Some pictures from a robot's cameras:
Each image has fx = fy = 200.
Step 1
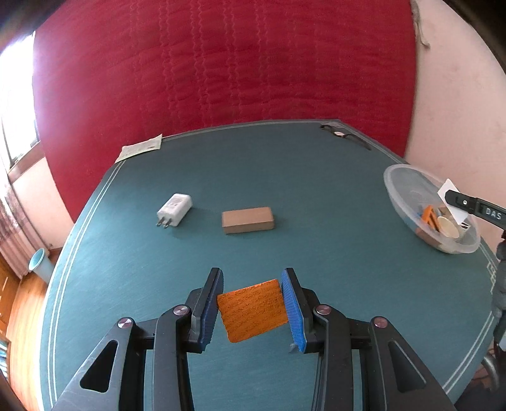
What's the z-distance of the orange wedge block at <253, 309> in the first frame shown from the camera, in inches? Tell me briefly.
Close to 4.1 inches.
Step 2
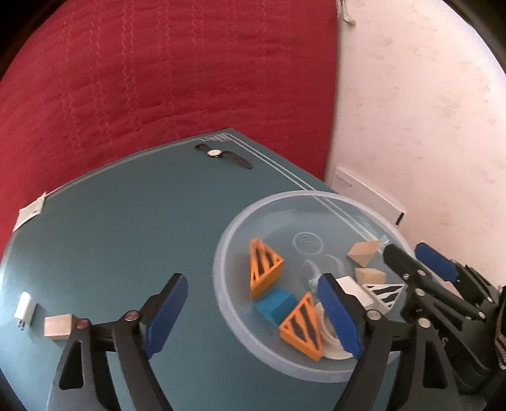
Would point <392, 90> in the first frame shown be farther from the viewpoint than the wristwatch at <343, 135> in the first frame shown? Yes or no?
Yes
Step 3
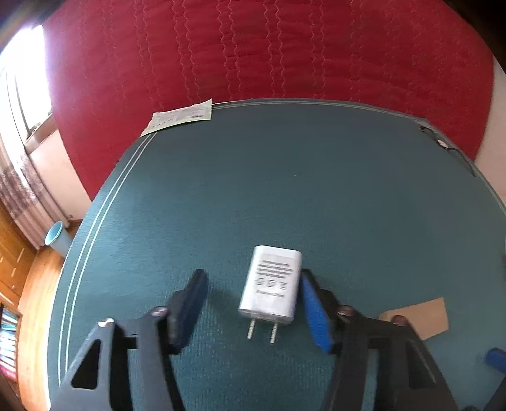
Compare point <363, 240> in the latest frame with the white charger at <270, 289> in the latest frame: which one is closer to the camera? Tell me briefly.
Should be the white charger at <270, 289> in the latest frame.
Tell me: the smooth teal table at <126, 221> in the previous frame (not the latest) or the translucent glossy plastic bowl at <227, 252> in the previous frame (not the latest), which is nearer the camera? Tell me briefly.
The translucent glossy plastic bowl is nearer.
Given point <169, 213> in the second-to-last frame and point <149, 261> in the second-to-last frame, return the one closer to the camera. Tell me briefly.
Point <149, 261> in the second-to-last frame, I think.
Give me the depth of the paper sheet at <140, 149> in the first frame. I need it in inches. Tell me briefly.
About 18.1 inches from the camera.
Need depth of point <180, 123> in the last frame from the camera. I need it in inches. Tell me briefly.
12.3 inches from the camera.
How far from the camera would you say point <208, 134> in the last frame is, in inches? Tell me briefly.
It's roughly 10.7 inches from the lens.
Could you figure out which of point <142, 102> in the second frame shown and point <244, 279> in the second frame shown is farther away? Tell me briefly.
Point <142, 102> in the second frame shown is deeper.
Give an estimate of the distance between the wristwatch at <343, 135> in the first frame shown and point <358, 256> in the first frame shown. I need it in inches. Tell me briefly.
I'd say 16.2 inches.
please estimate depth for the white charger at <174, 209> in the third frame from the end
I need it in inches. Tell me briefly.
It's 9.2 inches away.
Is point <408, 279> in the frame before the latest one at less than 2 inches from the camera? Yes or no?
No
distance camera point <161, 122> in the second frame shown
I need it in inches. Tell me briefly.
The depth is 17.7 inches.
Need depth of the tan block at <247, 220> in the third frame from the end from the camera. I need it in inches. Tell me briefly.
Roughly 9.0 inches.
